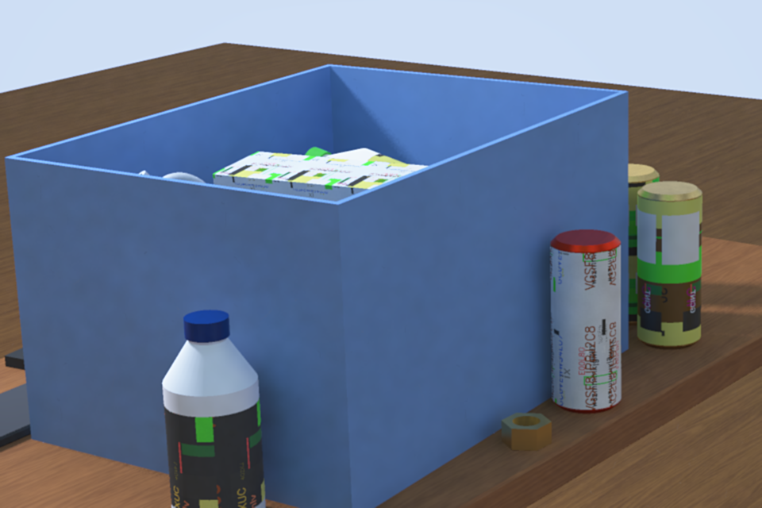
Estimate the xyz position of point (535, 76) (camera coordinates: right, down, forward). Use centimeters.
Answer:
(56.7, -65.1, 682.0)

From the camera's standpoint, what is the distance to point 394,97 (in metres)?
1.63

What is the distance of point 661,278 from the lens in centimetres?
153.6

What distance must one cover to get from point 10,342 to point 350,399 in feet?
9.74

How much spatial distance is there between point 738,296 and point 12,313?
2.85 meters

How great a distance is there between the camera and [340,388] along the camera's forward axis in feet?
4.02

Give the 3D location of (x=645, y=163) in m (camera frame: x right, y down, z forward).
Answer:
(0.779, -0.267, 5.468)

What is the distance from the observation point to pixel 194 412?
3.960ft

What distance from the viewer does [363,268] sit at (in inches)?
48.01

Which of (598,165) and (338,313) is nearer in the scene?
(338,313)

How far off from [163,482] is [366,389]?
0.18 m

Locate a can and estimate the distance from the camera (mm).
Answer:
(586, 321), 1397 mm

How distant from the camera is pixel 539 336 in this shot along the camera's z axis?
4.693ft

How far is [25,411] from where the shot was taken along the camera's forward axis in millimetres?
1449

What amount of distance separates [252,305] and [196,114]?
1.022ft

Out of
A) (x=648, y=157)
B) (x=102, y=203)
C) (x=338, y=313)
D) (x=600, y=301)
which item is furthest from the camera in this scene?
(x=648, y=157)

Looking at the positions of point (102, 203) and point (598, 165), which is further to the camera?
point (598, 165)

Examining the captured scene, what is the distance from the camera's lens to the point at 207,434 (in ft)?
3.97
